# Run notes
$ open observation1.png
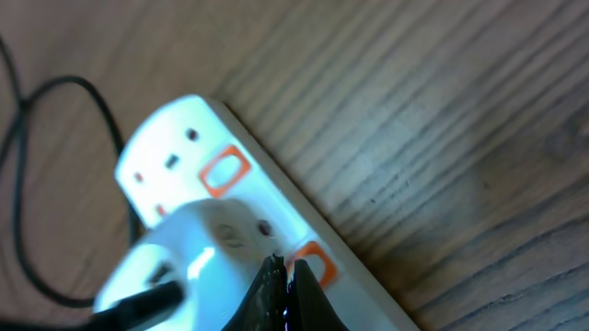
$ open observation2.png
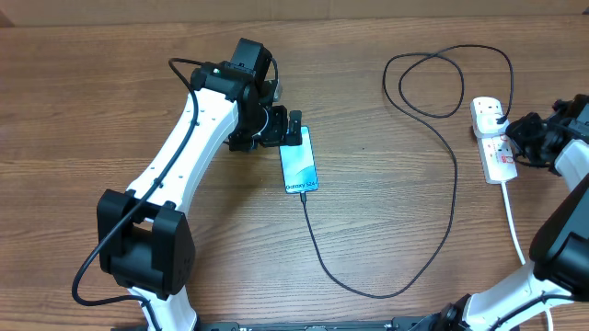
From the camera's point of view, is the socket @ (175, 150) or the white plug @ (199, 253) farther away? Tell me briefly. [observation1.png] The socket, I'd say.
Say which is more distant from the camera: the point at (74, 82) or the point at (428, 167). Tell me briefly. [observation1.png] The point at (74, 82), I'd say.
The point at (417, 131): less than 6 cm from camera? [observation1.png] No
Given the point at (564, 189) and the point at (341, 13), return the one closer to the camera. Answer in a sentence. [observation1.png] The point at (564, 189) is in front.
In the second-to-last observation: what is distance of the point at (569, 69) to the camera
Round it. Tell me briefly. Roughly 9 cm.
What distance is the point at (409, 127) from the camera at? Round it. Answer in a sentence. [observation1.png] I'd say 12 cm.
